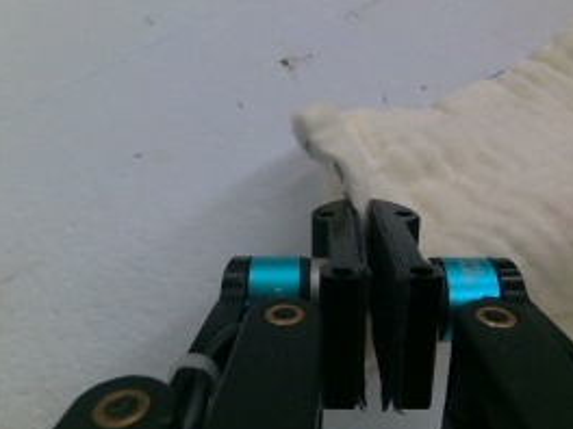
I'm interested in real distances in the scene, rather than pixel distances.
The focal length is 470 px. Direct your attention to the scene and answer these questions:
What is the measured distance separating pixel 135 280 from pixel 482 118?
128 mm

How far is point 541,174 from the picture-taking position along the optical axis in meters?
0.14

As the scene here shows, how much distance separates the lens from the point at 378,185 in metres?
0.14

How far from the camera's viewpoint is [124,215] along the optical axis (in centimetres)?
14.4

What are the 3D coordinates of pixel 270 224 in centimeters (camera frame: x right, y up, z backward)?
(-0.5, -0.3, -14.3)

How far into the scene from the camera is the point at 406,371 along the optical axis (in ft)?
0.26

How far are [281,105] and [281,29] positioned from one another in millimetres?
41

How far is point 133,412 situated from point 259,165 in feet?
0.35

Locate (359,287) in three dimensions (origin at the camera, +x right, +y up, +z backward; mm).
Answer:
(12, -12, -79)

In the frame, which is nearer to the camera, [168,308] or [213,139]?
[168,308]

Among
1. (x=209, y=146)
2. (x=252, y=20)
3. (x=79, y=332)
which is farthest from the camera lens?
(x=252, y=20)

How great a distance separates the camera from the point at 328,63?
0.590 feet

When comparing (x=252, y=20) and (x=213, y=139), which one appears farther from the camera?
(x=252, y=20)

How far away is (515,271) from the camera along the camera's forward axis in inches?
3.16

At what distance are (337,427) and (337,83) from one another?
0.12 metres

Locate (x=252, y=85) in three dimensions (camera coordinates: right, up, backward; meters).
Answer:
(-0.012, 0.047, -0.173)

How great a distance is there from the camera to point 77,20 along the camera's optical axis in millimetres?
187

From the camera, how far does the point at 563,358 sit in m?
0.06

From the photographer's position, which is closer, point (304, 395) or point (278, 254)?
point (304, 395)

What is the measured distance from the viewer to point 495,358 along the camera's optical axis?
0.06 m

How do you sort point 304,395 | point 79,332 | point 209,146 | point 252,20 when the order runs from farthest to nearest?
point 252,20 → point 209,146 → point 79,332 → point 304,395
